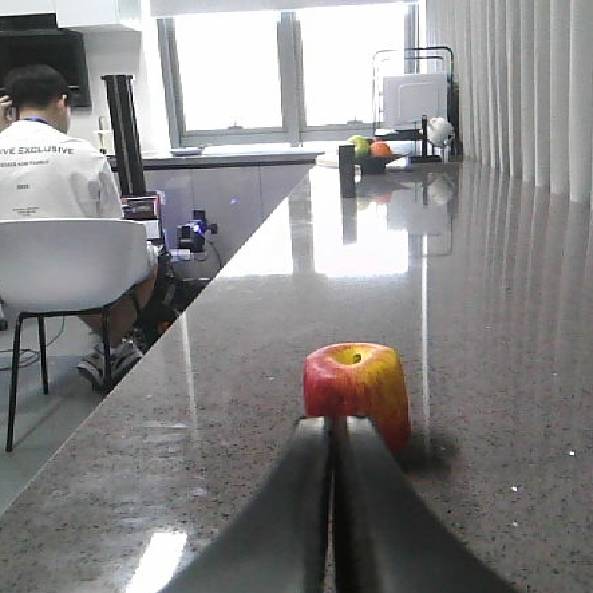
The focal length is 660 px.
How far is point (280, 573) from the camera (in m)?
0.073
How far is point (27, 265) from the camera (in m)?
2.237
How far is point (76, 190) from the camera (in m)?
2.195
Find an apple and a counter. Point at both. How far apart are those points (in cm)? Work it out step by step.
Apple: pixel (355, 394), depth ≈ 37.7 cm
Counter: pixel (550, 399), depth ≈ 48.4 cm
Offset across the image ≈ 14.7 cm
Depth offset = 48.4 − 37.7 = 10.7 cm
Straight-line distance = √(offset across the image² + depth offset²) = √(14.7² + 10.7²) = 18.2 cm
